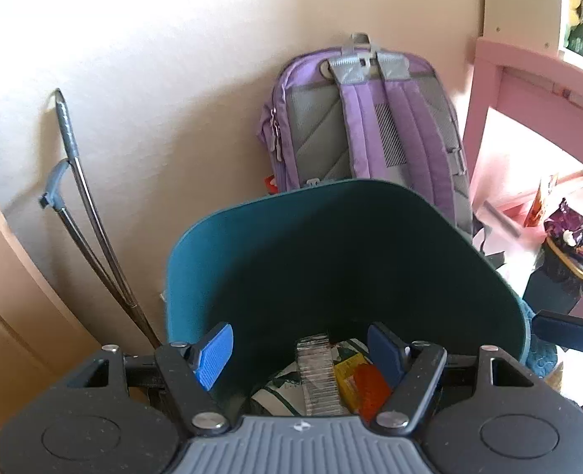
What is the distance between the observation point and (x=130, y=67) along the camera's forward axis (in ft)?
1.242

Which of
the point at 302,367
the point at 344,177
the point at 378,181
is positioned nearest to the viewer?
the point at 378,181

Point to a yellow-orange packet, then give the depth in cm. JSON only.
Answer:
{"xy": [358, 383], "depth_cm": 34.5}

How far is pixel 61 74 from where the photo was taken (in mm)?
336

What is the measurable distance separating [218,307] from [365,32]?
498mm

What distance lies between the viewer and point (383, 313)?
35.0 cm

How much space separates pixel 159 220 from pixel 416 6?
637 mm

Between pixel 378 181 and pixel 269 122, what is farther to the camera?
pixel 269 122

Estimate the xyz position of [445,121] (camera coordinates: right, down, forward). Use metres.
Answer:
(0.259, -0.199, 0.460)

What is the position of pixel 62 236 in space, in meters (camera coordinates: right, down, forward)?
(-0.445, -0.008, 0.491)

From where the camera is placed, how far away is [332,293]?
1.227 feet

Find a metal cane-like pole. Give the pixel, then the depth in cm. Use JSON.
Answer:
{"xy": [95, 222], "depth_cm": 45.1}

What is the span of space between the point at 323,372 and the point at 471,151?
590 millimetres

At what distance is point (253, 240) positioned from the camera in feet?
0.976

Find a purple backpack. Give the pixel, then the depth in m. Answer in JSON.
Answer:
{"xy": [366, 121], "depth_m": 0.422}

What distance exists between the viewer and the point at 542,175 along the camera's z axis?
2.340 ft

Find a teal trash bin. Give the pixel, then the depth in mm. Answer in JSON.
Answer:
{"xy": [262, 247], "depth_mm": 307}

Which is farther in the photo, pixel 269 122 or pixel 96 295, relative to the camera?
pixel 96 295

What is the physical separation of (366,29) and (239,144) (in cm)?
30.8

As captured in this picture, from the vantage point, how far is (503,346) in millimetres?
165

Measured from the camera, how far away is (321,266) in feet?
1.134
